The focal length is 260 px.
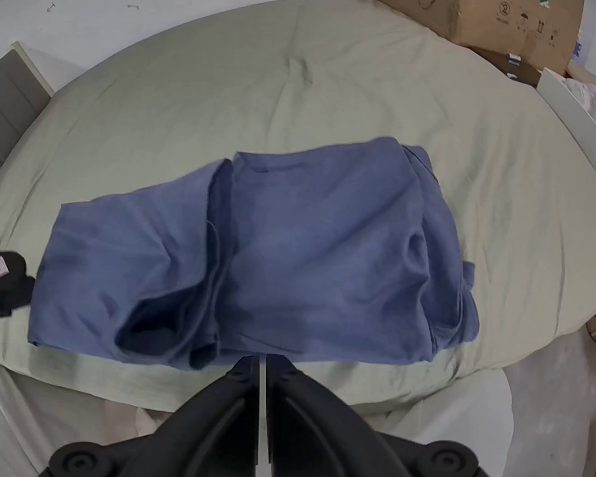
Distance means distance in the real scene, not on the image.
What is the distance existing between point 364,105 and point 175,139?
247mm

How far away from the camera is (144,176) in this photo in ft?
0.883

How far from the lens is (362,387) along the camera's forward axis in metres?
0.156

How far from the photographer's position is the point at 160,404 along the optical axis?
15.2cm

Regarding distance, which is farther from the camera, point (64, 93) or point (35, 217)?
point (64, 93)

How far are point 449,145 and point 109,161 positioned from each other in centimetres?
44.9

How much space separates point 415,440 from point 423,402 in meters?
0.030

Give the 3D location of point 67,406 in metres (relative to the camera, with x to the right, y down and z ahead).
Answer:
(-0.317, 0.240, 0.207)

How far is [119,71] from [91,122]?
316 millimetres

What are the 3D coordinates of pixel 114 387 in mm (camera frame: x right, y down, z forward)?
(-153, 128, 156)

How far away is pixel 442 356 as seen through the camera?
161 mm

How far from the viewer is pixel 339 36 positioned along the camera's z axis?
0.426 m

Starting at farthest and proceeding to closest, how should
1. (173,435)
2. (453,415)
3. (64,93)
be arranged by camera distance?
(64,93) → (453,415) → (173,435)

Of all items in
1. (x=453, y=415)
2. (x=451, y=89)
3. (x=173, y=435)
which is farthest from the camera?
(x=451, y=89)

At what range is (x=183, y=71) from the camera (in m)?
0.414

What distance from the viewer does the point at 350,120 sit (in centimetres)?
28.1

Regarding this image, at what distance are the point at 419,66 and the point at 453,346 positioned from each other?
17.10 inches

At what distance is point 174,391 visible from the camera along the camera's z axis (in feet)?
0.515

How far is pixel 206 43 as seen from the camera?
494 millimetres

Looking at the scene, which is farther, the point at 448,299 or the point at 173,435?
the point at 448,299

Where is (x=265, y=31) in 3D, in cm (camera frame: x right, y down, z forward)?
(-5.7, -49.0, 48.1)

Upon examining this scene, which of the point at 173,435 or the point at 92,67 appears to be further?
the point at 92,67

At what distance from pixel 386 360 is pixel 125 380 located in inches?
7.98
